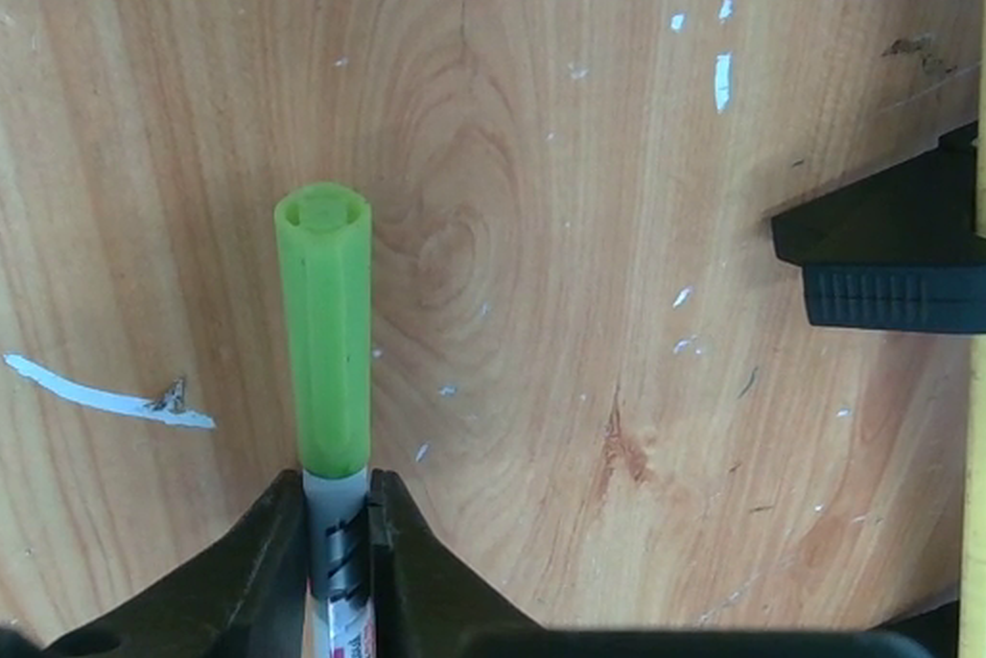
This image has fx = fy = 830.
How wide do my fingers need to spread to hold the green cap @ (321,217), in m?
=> 0.011
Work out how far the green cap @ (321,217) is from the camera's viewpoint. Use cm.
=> 10.0
